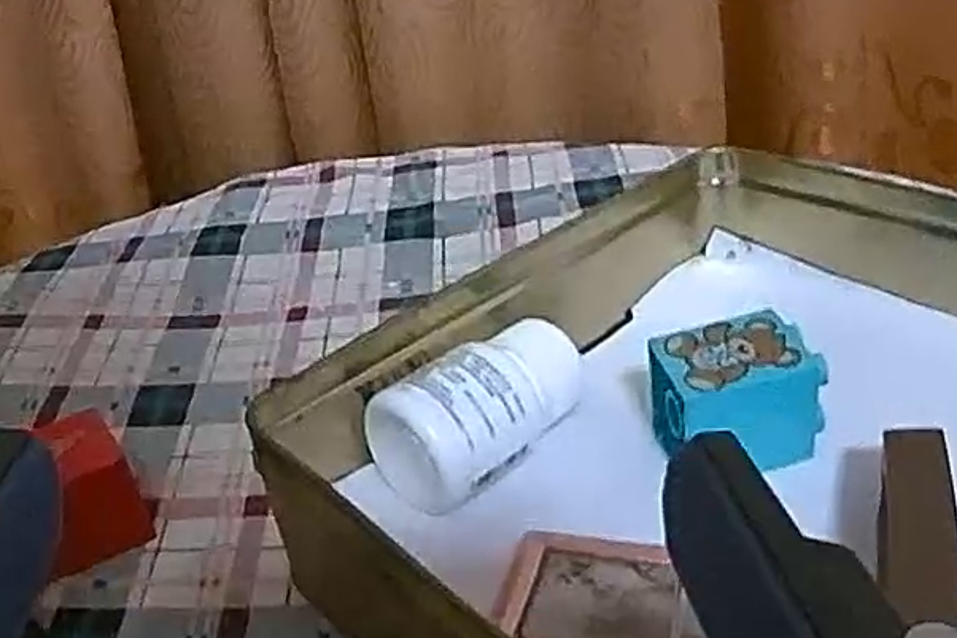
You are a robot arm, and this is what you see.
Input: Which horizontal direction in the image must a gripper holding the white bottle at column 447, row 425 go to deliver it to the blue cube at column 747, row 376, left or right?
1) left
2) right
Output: 2) right
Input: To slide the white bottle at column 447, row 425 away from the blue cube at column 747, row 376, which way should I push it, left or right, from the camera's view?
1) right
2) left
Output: 2) left
